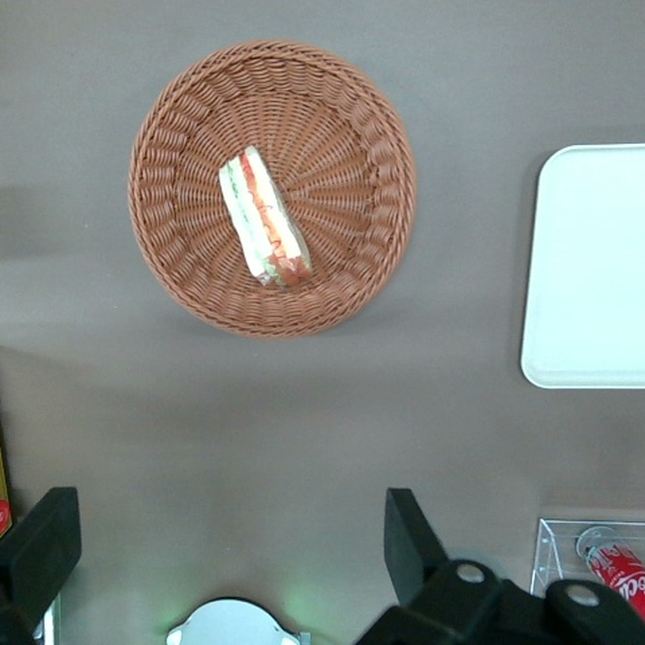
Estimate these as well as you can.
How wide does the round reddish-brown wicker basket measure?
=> 11.4 inches
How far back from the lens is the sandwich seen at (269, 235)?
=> 18.9 inches
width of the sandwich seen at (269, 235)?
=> 2.0 inches
